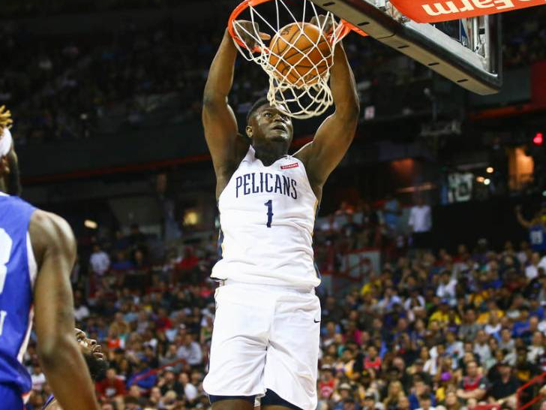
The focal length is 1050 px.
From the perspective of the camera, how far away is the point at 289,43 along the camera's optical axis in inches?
243

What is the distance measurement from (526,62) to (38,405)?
12.8m

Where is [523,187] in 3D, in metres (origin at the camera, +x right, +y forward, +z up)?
(5.25, 22.05, 0.37)

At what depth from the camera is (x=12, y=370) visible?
3405 mm

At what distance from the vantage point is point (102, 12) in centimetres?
3015

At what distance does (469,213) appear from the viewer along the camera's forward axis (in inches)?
849

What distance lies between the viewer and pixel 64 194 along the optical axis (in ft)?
93.5

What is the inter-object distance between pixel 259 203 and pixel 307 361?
90 cm

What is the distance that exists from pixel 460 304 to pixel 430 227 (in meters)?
5.62

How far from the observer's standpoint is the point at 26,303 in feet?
11.4

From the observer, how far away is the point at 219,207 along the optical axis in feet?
19.4

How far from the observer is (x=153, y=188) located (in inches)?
1094

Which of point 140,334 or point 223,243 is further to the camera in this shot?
point 140,334

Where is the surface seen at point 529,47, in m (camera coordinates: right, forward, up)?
(5.68, 23.19, 3.48)

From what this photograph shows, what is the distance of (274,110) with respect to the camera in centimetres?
603

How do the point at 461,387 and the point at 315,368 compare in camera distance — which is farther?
the point at 461,387

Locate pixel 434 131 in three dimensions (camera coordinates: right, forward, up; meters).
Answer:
(3.24, 21.01, 1.48)

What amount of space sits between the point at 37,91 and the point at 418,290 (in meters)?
14.5

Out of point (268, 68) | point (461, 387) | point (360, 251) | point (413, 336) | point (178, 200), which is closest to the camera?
point (268, 68)

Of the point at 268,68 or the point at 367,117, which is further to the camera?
the point at 367,117

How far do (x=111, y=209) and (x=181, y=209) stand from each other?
2704mm

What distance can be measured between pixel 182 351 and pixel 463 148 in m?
9.85

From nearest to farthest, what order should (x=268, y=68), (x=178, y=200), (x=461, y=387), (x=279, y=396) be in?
(x=279, y=396) → (x=268, y=68) → (x=461, y=387) → (x=178, y=200)
